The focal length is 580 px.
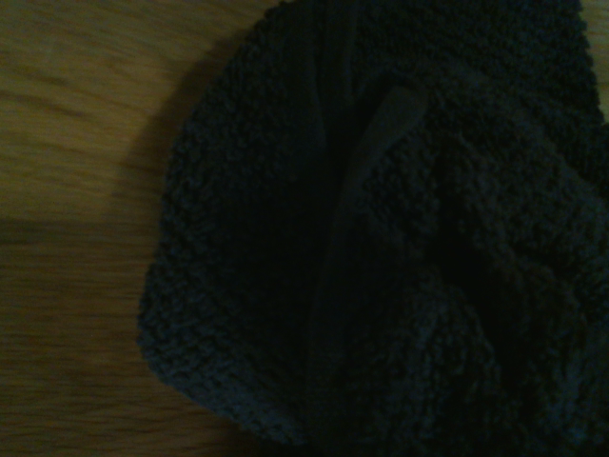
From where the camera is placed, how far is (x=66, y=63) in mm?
160

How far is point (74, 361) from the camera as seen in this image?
6.47 inches

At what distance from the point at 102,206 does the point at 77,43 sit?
0.045m

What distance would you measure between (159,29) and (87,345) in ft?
0.300

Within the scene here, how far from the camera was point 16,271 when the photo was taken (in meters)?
0.159

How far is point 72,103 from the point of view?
161mm

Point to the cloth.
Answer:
[400,248]

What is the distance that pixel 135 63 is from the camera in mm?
163

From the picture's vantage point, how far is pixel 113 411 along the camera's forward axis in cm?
16.7

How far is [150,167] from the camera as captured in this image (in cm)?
16.6

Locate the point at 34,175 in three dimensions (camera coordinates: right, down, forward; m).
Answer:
(-0.074, -0.013, 0.159)

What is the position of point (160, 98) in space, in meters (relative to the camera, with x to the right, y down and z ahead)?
(-0.041, -0.035, 0.165)

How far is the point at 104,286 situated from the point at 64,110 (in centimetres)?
5.0

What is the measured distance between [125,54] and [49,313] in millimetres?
75

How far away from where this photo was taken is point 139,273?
16.7cm
